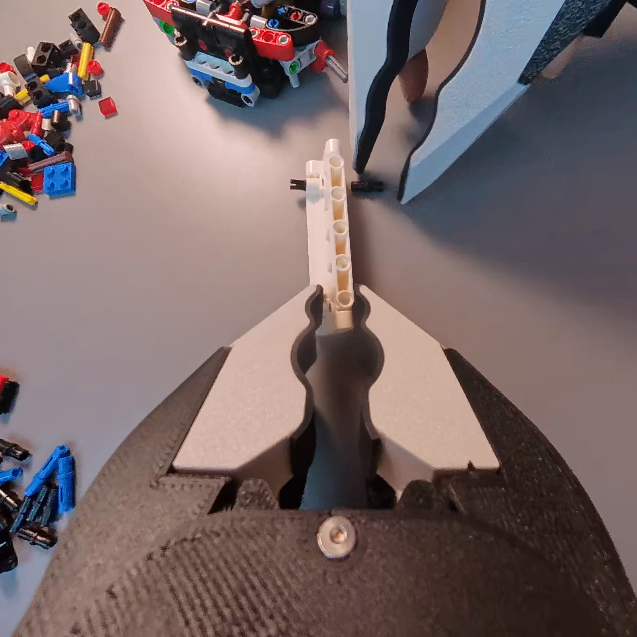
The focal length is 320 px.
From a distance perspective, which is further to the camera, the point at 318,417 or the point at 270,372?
the point at 318,417

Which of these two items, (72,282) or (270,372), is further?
(72,282)

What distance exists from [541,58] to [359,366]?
0.13 meters

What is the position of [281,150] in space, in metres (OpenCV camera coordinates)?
(-0.019, -0.091, 0.176)

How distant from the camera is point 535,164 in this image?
0.500ft

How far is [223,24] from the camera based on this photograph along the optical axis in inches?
5.94

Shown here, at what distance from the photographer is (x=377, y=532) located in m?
0.05

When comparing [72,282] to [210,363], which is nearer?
[210,363]

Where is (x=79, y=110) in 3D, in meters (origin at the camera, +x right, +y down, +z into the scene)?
(-0.138, -0.121, 0.198)

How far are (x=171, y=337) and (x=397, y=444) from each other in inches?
5.32

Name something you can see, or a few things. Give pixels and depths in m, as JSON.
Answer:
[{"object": "half-built model", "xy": [242, 31], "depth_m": 0.148}, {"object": "grey table", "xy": [577, 308], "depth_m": 0.138}, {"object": "bench", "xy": [164, 266], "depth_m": 0.174}]

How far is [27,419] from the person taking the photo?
170 millimetres

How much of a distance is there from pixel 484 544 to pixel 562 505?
0.02 metres

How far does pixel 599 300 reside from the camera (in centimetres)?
13.7

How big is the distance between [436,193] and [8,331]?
0.23 metres

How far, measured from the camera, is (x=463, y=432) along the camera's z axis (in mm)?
69

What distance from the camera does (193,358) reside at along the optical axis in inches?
6.41

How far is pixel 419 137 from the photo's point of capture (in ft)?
0.54
